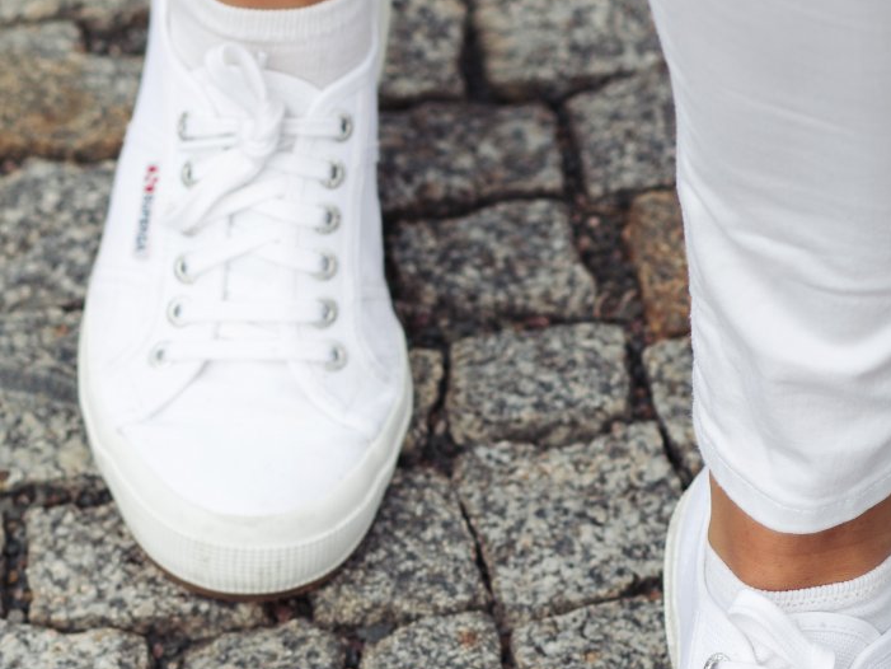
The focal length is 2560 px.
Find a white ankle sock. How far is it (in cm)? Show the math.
Location: (275, 31)
Endpoints: (169, 12), (373, 32)
Apparent size = √((373 - 169)² + (32 - 12)²) = 205 px
Actual size ≈ 6.9 cm
Distance = focal length × actual size / apparent size = 2560 × 6.9 / 205 = 86.2 cm
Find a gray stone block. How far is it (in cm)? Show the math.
Location: (112, 580)
Endpoints: (29, 546), (249, 628)
Apparent size = √((249 - 29)² + (628 - 546)²) = 235 px
Actual size ≈ 8.0 cm
Distance = focal length × actual size / apparent size = 2560 × 8.0 / 235 = 87.1 cm
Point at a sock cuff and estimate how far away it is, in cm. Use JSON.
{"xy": [261, 18], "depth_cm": 85.2}
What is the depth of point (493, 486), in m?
0.91
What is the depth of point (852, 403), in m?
0.64
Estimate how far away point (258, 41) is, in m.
0.86
